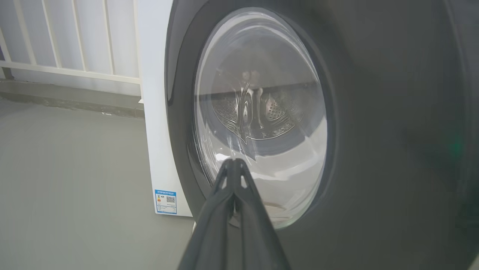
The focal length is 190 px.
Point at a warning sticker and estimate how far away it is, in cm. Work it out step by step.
Location: (165, 197)
Edge pixels: (156, 202), (176, 202)
Size in the image = 176 − 156 = 20 px
Actual size ≈ 6.3 cm
Depth = focal length × actual size / size in the image = 190 × 6.3 / 20 = 59.9 cm
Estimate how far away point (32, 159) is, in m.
0.782
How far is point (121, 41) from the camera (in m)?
1.113
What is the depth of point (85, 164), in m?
0.808
